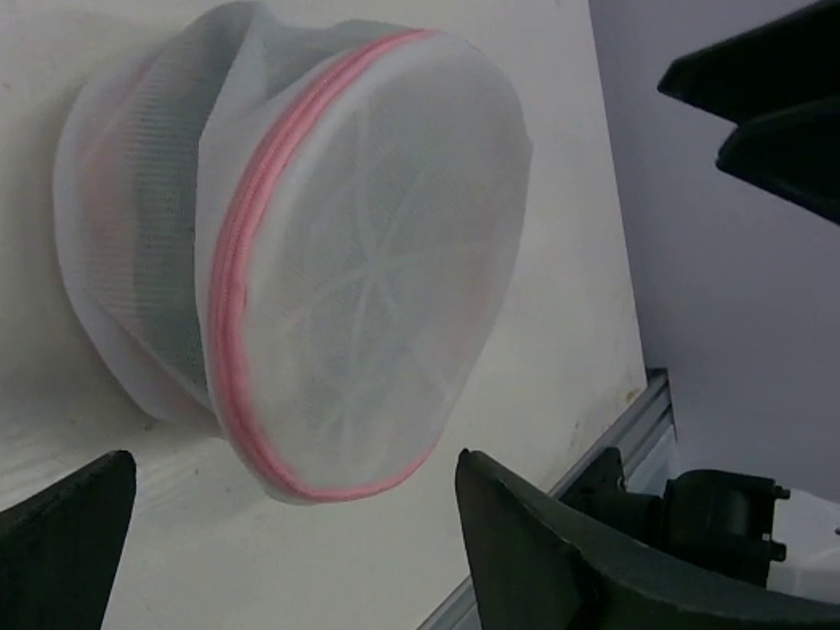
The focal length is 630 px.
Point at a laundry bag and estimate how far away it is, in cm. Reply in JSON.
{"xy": [289, 202], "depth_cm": 16.7}
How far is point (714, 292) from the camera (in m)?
0.701
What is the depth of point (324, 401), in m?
0.200
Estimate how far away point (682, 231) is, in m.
0.701
